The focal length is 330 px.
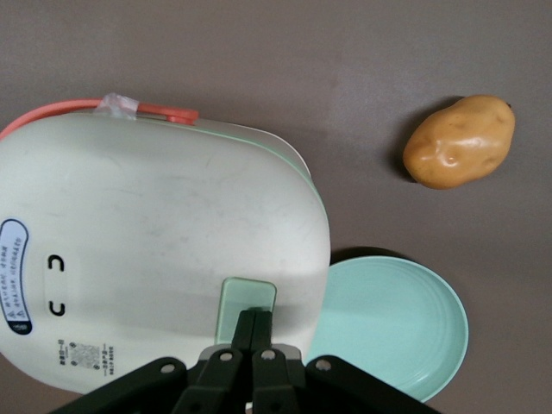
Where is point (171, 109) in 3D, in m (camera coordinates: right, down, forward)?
(-0.058, -0.052, 0.176)

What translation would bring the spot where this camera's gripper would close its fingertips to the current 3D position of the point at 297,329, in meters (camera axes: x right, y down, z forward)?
(0.019, 0.008, 0.012)

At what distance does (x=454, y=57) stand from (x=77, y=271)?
330 mm

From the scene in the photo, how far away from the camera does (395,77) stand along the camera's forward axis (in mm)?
300

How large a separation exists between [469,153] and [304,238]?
0.185 m

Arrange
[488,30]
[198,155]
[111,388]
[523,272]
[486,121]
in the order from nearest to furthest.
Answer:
[111,388] → [198,155] → [486,121] → [488,30] → [523,272]

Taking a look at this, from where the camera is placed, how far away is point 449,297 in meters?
0.336

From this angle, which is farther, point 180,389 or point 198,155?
point 198,155

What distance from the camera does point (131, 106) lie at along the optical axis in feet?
0.541

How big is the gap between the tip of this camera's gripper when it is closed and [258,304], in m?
0.008

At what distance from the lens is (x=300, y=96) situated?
30.9 centimetres

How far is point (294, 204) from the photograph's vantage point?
15.3 cm

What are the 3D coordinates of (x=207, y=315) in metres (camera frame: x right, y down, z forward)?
(-0.035, 0.052, 0.160)

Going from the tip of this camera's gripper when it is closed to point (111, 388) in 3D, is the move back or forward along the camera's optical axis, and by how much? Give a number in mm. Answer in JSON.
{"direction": "back", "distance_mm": 62}

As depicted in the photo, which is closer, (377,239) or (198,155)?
(198,155)

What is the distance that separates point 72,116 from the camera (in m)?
0.159

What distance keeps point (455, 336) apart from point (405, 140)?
0.214 m

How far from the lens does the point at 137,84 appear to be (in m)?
0.314

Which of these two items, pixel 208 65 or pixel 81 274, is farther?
pixel 208 65

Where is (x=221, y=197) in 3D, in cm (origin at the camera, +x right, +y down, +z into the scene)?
(-2.6, -0.4, 14.7)

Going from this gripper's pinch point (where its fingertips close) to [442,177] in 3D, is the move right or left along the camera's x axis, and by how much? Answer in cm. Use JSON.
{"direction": "right", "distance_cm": 14.5}

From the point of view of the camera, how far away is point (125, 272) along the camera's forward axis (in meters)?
0.155

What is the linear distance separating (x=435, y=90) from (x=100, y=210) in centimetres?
29.1

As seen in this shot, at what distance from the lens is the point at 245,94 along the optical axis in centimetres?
31.1

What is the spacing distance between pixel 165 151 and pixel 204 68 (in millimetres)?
190

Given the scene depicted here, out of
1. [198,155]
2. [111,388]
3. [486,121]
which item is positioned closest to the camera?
[111,388]

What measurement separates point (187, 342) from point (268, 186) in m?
0.088
